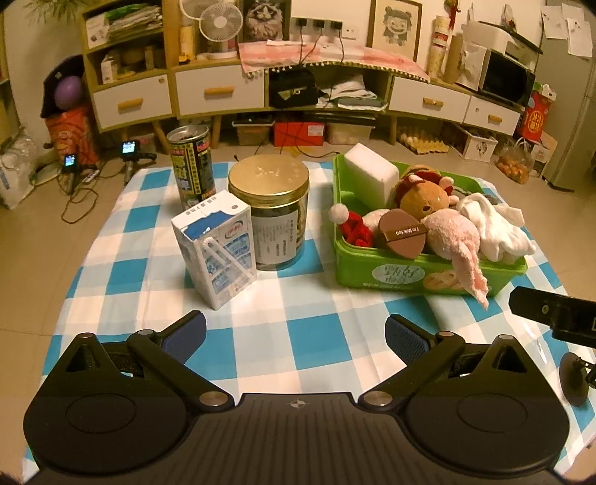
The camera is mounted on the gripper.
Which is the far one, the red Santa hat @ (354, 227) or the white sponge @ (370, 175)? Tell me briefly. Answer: The white sponge, I'd say.
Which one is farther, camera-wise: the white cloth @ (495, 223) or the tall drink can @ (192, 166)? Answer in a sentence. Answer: The tall drink can is further away.
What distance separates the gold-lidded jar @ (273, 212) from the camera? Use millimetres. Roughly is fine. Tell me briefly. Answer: About 257mm.
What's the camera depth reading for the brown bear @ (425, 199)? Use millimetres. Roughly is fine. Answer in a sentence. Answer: I'd say 296mm.
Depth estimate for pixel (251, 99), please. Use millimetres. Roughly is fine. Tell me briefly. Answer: Approximately 996mm.
